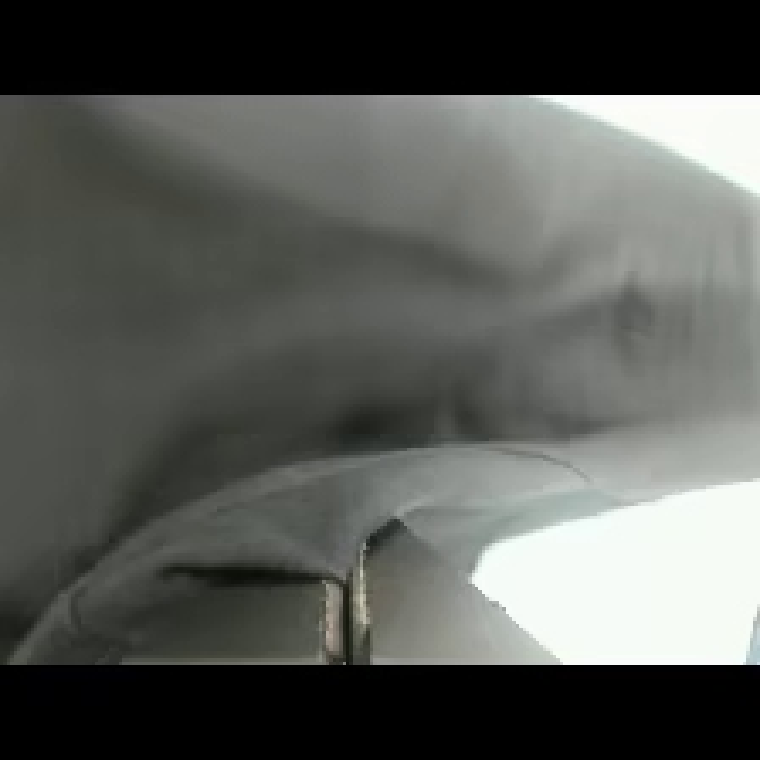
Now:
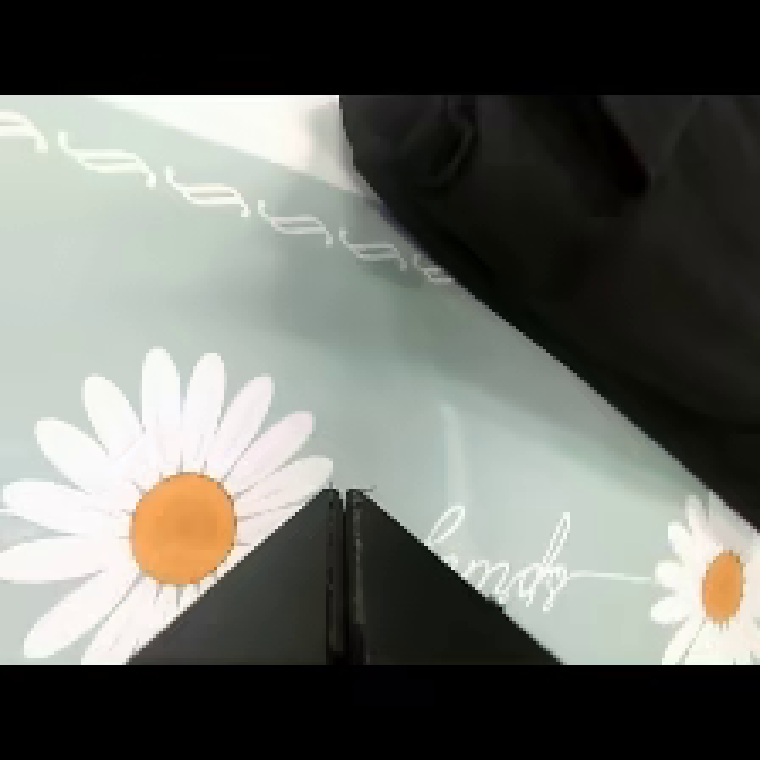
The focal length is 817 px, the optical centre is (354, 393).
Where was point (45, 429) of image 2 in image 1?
out of view
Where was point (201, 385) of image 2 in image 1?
out of view
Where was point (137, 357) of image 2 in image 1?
out of view
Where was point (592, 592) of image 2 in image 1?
out of view
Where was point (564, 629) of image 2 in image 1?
out of view
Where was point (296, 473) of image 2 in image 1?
out of view
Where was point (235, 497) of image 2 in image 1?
out of view
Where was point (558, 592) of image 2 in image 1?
out of view
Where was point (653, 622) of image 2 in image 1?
out of view
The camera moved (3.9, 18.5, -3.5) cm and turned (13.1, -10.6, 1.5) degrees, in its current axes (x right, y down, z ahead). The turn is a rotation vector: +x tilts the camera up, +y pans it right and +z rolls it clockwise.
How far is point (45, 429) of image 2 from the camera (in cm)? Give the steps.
Same point in image 1: out of view, so can't triangulate
Depth by eye ≈ 24.8 cm
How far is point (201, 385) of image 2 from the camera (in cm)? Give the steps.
Same point in image 1: out of view, so can't triangulate
Depth by eye ≈ 27.5 cm
